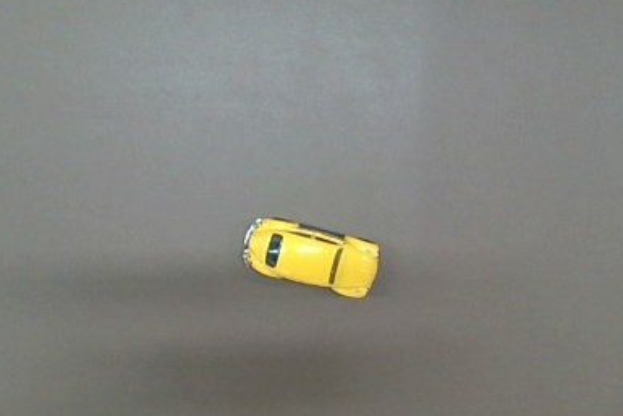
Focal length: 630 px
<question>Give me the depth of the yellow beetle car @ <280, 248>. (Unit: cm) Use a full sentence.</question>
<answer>The yellow beetle car @ <280, 248> appears at a camera distance of 48.5 centimetres.</answer>
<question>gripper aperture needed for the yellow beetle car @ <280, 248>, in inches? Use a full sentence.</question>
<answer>The yellow beetle car @ <280, 248> measures 1.7 inches across.</answer>
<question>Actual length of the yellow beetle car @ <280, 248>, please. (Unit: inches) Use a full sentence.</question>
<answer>Tip to tip, the yellow beetle car @ <280, 248> measures about 4.2 inches.</answer>
